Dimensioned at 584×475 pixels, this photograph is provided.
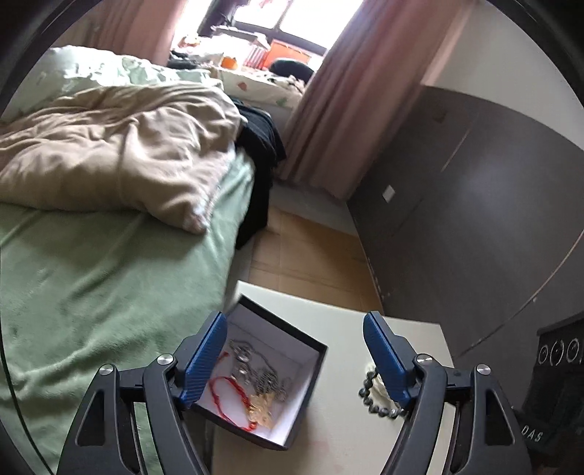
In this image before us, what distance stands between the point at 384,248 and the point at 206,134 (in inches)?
41.73

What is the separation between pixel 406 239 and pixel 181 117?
3.535ft

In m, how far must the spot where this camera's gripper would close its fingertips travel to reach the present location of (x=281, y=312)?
0.17

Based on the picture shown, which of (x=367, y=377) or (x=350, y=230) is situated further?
(x=350, y=230)

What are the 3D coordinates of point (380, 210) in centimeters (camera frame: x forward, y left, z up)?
(131.9, -54.1, 27.6)

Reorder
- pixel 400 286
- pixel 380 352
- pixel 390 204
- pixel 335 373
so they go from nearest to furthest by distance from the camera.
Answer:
pixel 380 352 → pixel 335 373 → pixel 400 286 → pixel 390 204

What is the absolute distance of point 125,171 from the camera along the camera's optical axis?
0.23 metres

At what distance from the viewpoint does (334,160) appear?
1.47 meters

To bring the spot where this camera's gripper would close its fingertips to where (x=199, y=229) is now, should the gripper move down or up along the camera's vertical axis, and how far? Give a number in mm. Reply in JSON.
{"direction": "up", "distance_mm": 72}

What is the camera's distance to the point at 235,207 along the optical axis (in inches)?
17.06

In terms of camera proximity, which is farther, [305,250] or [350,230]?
[350,230]

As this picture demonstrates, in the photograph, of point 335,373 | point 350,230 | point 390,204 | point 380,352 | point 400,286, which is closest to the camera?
point 380,352

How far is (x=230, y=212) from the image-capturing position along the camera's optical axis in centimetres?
41.2

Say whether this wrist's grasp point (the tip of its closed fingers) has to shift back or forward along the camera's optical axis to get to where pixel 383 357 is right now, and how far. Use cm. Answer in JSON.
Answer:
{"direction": "back", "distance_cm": 4.5}

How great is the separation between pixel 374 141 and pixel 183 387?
1608mm

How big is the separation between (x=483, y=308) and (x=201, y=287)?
2.743ft

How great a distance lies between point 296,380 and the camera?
0.22 meters

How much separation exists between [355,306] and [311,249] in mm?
368

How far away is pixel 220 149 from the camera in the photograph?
1.652 feet

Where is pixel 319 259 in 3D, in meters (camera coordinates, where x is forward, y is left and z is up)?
(1.142, -0.132, -0.028)

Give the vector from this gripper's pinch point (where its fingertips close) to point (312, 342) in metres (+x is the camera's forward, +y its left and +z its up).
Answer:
(0.083, -0.019, -0.054)

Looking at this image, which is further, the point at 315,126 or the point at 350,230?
the point at 350,230

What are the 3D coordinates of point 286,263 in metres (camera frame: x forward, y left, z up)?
(1.026, 0.035, -0.042)

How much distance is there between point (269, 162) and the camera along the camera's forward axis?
28.23 inches

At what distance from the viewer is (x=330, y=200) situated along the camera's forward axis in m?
1.69

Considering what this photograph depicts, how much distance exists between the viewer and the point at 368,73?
101.7 cm

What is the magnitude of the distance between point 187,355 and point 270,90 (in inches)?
62.90
